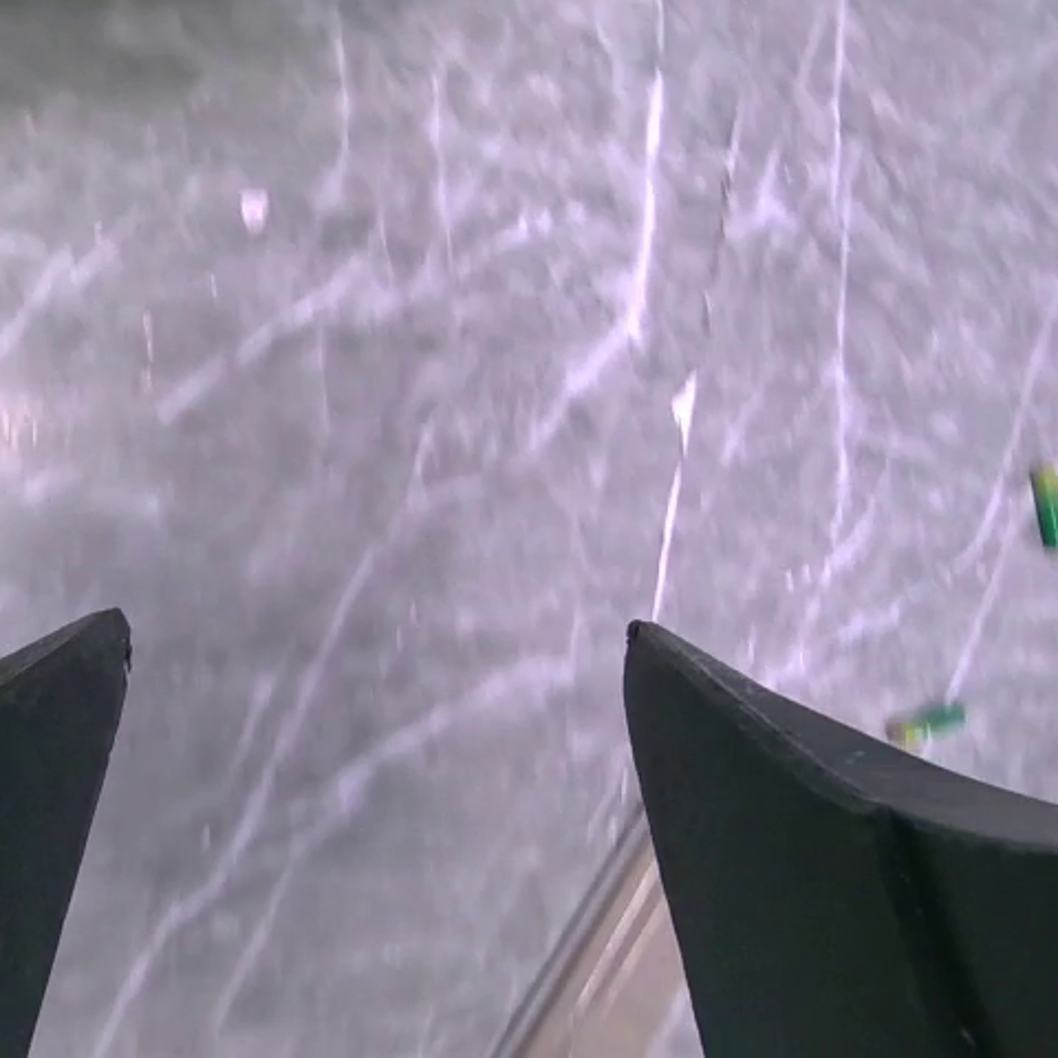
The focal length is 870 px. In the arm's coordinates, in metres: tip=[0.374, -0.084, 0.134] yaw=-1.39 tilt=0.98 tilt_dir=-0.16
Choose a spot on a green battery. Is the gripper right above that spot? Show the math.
Green battery: at (1045, 483)
Where the gripper would land: (211, 598)
Error right in the image ~ 0.417 m
Error up in the image ~ 0.054 m
Image right, in the arm's axes = (cos(yaw), sin(yaw)) = (cos(-1.39), sin(-1.39)) = (0.180, -0.984)
Image up, in the arm's axes = (-sin(yaw), cos(yaw)) = (0.984, 0.180)
Move = error right * image right + error up * image up = 0.417 * (0.180, -0.984) + 0.054 * (0.984, 0.180) = (0.128, -0.401) m
New position = tip + move = (0.374, -0.084) + (0.128, -0.401) = (0.502, -0.485) m
Length of the move = sqrt(0.128**2 + (-0.401)**2) = 0.421 m
Lined up (within 0.02 m)? 0.421 >= 0.02, so no
